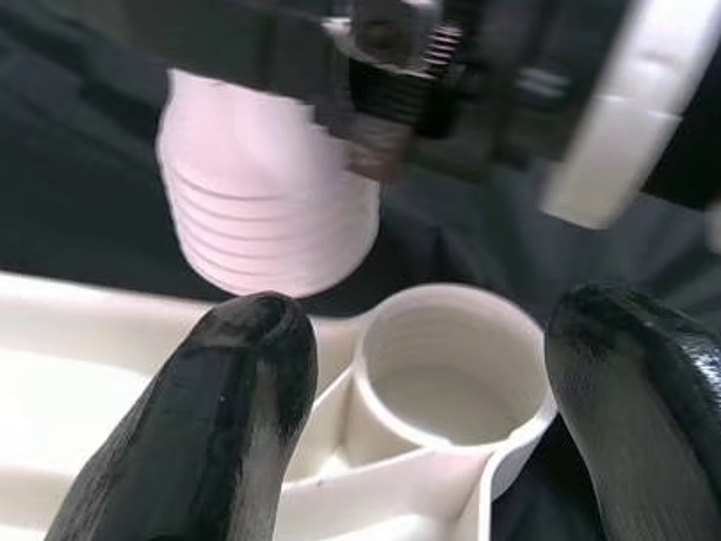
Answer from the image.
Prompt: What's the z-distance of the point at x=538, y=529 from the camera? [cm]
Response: approximately 19.9 cm

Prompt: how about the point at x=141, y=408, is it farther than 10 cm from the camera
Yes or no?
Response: no

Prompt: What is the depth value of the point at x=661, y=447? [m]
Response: approximately 0.068 m

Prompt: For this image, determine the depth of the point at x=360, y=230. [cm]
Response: approximately 18.5 cm

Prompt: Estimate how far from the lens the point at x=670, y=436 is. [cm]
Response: approximately 6.7 cm

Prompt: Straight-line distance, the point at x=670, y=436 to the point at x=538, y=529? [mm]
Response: approximately 144 mm

